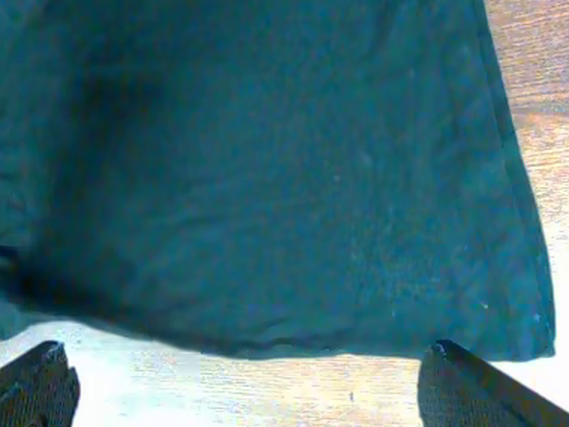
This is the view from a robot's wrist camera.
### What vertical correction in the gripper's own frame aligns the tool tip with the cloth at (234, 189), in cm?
down: 9.3 centimeters

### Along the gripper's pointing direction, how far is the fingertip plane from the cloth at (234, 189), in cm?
28.6 centimeters

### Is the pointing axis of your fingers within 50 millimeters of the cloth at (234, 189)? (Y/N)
N

